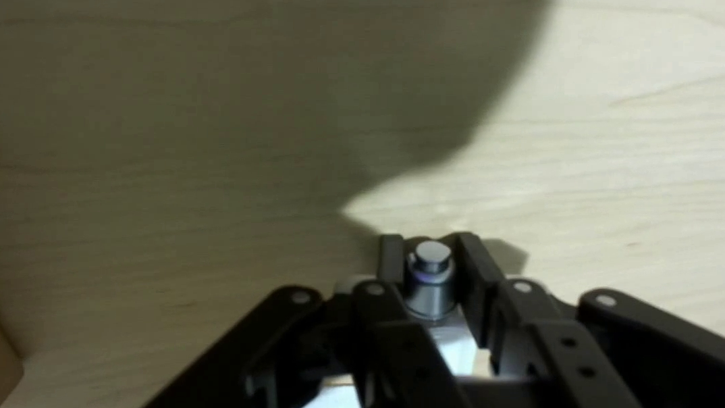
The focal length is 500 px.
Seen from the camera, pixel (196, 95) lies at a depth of thirteen centimetres.
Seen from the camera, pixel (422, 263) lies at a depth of fifteen centimetres.
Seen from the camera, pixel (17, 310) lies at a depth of sixteen centimetres.
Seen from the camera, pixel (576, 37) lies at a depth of fourteen centimetres.
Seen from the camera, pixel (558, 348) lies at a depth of ten centimetres.
